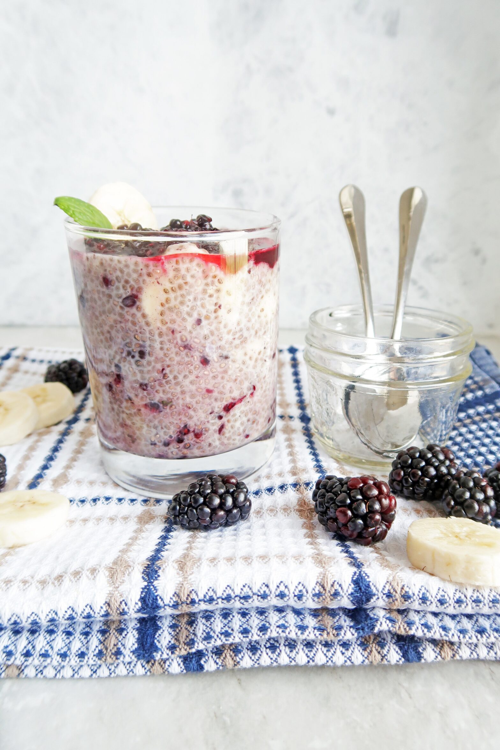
- How long is the metal spoon at pixel <397, 403> please? Reply in plain English.
- A ruler laid along the metal spoon at pixel <397, 403> would read about 0.109 meters.
- Set the gripper width for the metal spoon at pixel <397, 403>: how wide is it? Reply in plain English.
- The metal spoon at pixel <397, 403> is approximately 0.028 meters in width.
- Judging by the image, how wide do you think the blackberry at pixel <355, 507> is? Reply in plain English.
- The blackberry at pixel <355, 507> is roughly 0.021 meters across.
- 0.05 meters wide hole, the banana slice on towel at pixel <51, 403> pass or not
- yes
- From where the camera stands, is the metal spoon at pixel <397, 403> or the blackberry at pixel <355, 507> closer? Reply in plain English.
- Measured from the camera, the closer of the metal spoon at pixel <397, 403> and the blackberry at pixel <355, 507> is the blackberry.
- Work out how far the banana slice on towel at pixel <51, 403> is from the camera's viewpoint. Reply in plain English.
- The banana slice on towel at pixel <51, 403> appears at a camera distance of 0.376 meters.
